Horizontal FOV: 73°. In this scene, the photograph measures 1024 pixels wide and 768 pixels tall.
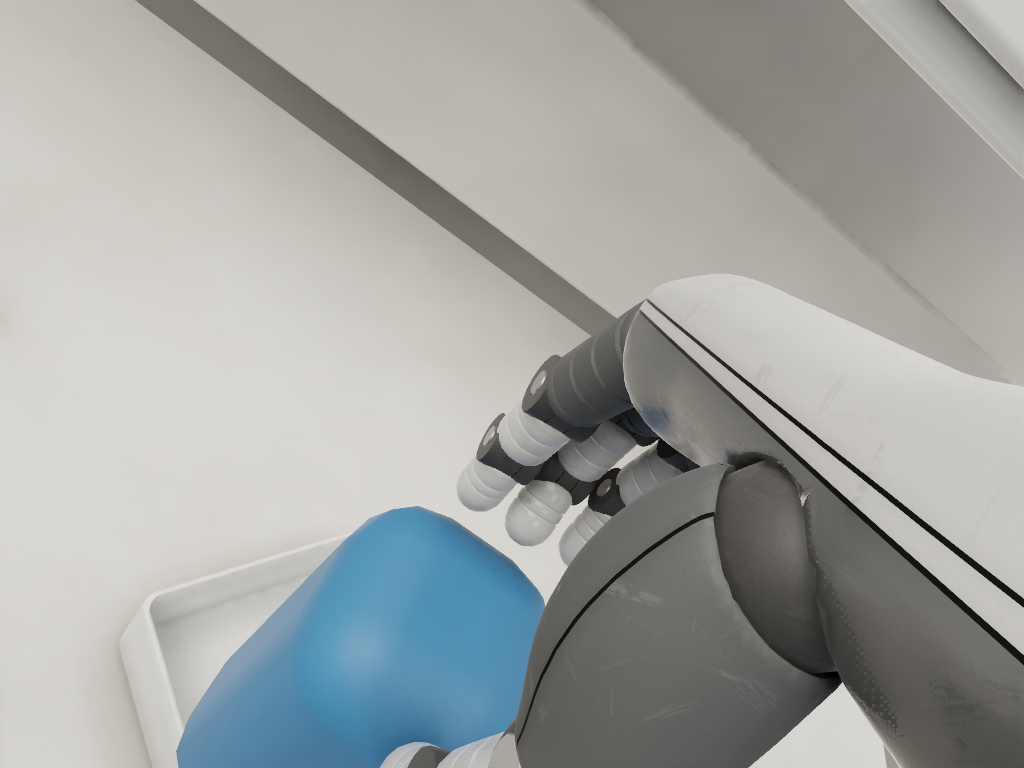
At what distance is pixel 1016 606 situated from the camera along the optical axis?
68mm

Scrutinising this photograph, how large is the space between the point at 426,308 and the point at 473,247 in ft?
1.318

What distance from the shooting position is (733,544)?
0.323 feet

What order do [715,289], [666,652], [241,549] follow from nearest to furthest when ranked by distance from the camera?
[666,652]
[715,289]
[241,549]

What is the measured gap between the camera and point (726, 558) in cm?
9.9

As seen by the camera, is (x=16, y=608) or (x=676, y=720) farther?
(x=16, y=608)

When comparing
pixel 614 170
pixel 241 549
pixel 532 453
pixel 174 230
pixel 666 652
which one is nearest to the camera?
pixel 666 652

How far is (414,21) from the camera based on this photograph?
80.6 centimetres

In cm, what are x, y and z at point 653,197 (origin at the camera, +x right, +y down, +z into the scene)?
(18.1, -23.8, 87.8)

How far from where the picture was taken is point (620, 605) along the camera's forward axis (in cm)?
10.4

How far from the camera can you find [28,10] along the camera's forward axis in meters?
0.777

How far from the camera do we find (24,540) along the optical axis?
504 millimetres

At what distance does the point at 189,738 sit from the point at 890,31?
1.675 ft

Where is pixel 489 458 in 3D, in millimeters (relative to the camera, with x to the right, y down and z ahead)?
(-8, 27, 249)

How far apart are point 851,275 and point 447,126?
553 mm

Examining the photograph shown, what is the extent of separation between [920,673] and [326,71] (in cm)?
94.6

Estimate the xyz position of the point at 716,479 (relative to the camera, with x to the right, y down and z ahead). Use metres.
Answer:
(0.032, 0.015, 0.106)

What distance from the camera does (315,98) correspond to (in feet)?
3.736

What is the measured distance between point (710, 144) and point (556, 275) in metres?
0.470

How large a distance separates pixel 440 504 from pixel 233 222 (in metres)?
0.396

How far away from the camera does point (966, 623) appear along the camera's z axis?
0.232 feet

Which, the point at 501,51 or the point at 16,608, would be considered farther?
the point at 501,51

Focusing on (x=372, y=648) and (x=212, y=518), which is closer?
(x=372, y=648)
